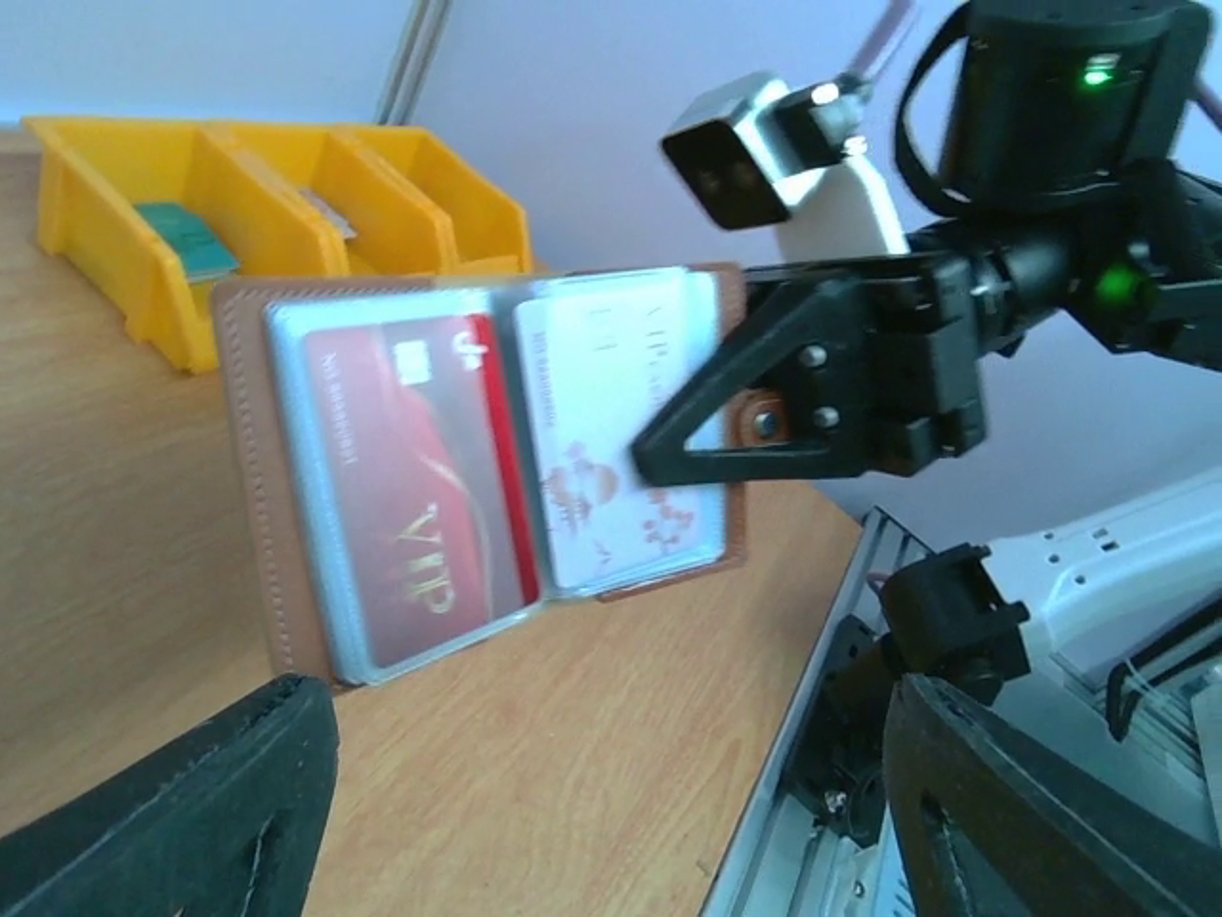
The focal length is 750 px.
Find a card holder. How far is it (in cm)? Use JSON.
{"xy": [319, 635], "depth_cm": 18.7}
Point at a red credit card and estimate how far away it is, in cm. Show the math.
Location: (413, 402)
Edge pixels: (395, 323), (460, 635)
Apparent size = sqrt((460 - 395)**2 + (635 - 323)**2) = 319 px
Actual size ~ 8.5 cm
Depth = focal length * actual size / apparent size = 750 * 8.5 / 319 = 20.0 cm
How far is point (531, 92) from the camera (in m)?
0.82
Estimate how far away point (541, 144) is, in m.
0.83
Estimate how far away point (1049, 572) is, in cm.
43.9
